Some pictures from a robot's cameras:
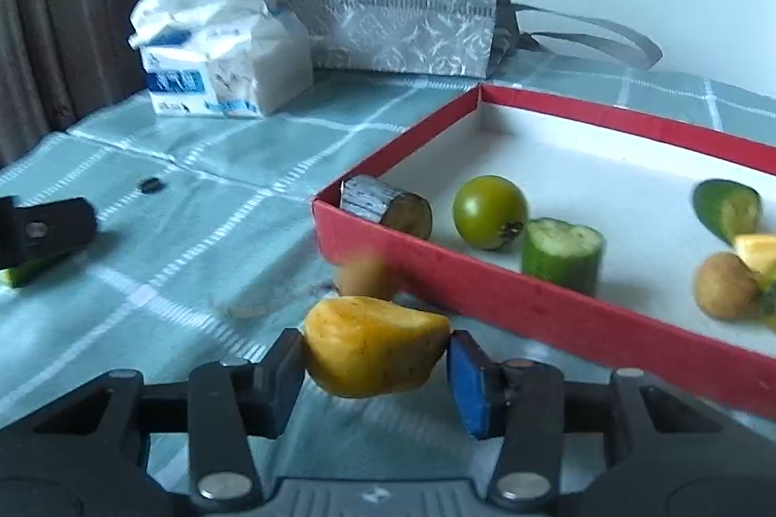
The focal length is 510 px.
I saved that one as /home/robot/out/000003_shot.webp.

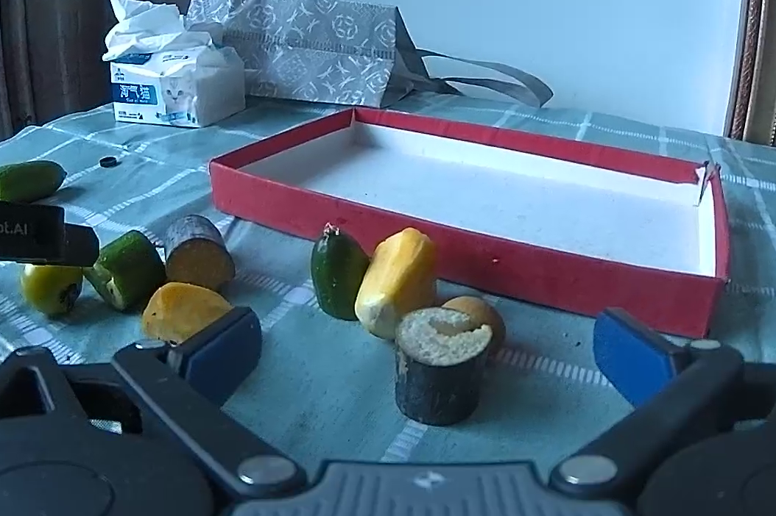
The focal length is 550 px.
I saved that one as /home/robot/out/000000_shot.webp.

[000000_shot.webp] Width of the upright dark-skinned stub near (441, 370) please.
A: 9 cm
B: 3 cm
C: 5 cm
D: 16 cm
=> B
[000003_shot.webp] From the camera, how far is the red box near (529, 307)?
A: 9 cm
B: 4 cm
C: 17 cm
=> C
